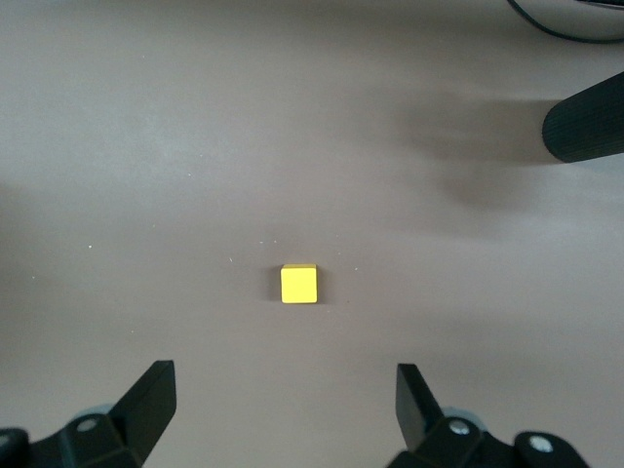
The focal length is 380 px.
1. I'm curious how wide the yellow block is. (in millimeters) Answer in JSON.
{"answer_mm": 48}
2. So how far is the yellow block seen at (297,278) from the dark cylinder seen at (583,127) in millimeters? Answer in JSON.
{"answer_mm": 417}
